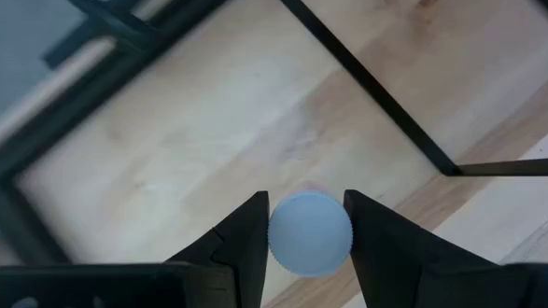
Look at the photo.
Measured from the camera, the point at x=378, y=81 is 220 mm away.
The Euclidean distance from the point at x=426, y=142 to the point at x=459, y=244 measures 74 mm.
The point at x=339, y=214 has a depth from the camera of 92 mm.
In camera coordinates, the point at x=399, y=299 has a depth of 67 mm.
The point at x=285, y=179 appears at a camera distance of 220 mm.
The direct distance between the point at x=378, y=81 and the point at x=137, y=241 works out to 213 mm.
The direct distance between the point at x=339, y=214 and the point at x=285, y=179 works out to 128 mm.
